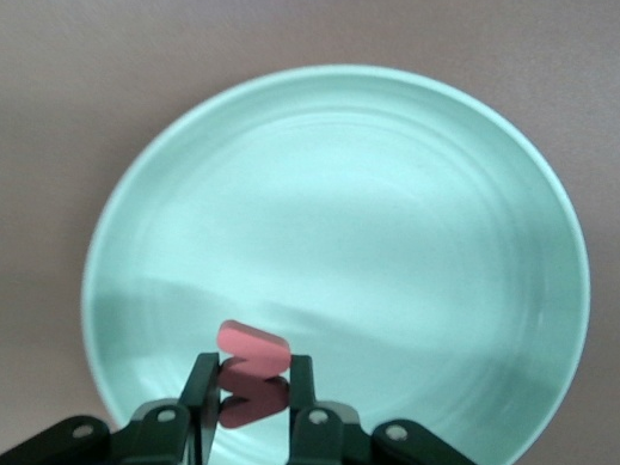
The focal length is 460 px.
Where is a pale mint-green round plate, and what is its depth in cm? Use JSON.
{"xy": [357, 213], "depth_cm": 19.2}
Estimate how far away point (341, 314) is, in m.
0.202
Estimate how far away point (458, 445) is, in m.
0.205
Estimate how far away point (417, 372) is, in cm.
20.8
